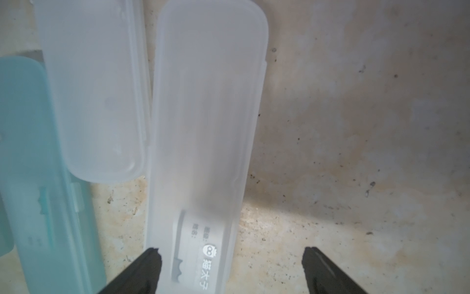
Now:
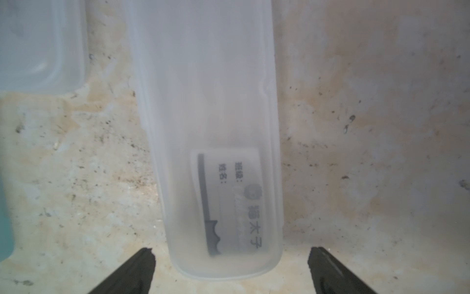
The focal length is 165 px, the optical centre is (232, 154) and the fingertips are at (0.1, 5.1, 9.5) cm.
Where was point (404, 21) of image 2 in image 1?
[417, 103]
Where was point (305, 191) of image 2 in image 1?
[333, 244]
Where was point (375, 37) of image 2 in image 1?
[389, 117]
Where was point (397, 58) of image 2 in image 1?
[413, 133]
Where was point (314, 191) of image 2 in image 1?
[341, 245]
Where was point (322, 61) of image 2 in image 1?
[341, 140]
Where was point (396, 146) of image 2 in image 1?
[418, 206]
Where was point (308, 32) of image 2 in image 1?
[327, 118]
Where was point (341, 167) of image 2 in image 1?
[365, 225]
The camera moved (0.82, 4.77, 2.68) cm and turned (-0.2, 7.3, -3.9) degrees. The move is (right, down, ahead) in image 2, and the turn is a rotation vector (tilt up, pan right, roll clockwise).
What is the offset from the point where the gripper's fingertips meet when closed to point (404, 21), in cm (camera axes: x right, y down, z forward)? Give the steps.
In image 1: (417, 103)
Lens distortion: small
With the camera's turn undone = (417, 103) rotated by (0.2, -7.3, 3.9) degrees = (378, 119)
Shift in y = 119 - 21 = 98 px
Pixels from centre = 119 - 154 = -35 px
Depth = (focal length · move down - pixels from centre · move ahead) / shift = (165 · 4.77 - (-35) · 2.68) / 98 = (787.05 - (-93.8)) / 98 = 880.85 / 98 = 9.0 cm
Right of the camera ≈ 9.4 cm
Down from the camera ≈ -6.8 cm
Offset = (right, down, depth) - fingertips = (9.4, -6.8, 9.0) - (0.1, 5.1, 9.5) = (9.3, -11.9, -0.5) cm
Would the fingertips close on that exact spot? no
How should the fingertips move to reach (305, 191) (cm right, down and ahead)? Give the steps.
In image 1: (333, 244)
Lens distortion: small, but non-square pixels can throw off triangulation
Depth by eye ≈ 11.3 cm
Right of the camera = (x - centre x) · depth / focal length = (305 - 232) · 11.3 / 165 = 5.0 cm
Down from the camera = (y - centre y) · depth / focal length = (191 - 154) · 11.3 / 165 = 2.5 cm
Offset = (right, down, depth) - fingertips = (5.0, 2.5, 11.3) - (0.1, 5.1, 9.5) = (4.9, -2.6, 1.8) cm
Would the fingertips close on that exact spot? no
